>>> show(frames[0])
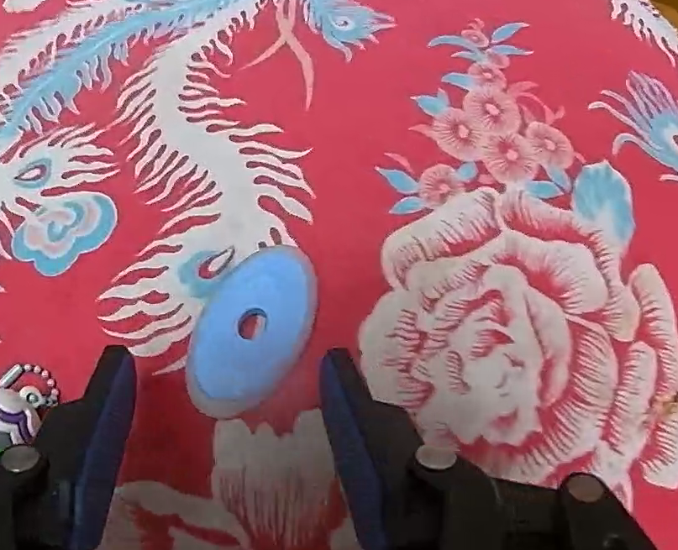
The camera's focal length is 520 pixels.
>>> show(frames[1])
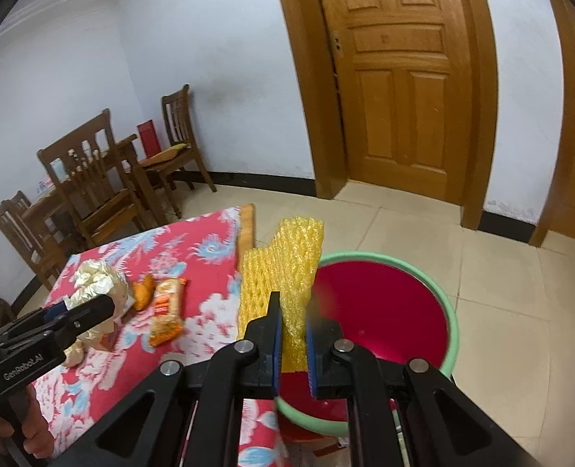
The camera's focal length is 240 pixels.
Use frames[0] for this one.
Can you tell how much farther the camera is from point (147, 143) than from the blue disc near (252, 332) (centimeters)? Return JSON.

{"estimate_cm": 3}

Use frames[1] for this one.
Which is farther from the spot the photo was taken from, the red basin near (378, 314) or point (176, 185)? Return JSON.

{"estimate": "point (176, 185)"}

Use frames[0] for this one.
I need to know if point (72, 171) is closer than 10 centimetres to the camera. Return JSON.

{"estimate": false}

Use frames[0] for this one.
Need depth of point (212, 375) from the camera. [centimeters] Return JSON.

{"estimate_cm": 14}

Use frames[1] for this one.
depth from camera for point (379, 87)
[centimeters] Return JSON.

{"estimate_cm": 110}

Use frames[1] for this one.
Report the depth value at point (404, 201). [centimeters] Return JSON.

{"estimate_cm": 131}

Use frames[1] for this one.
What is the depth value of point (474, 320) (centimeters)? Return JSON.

{"estimate_cm": 65}

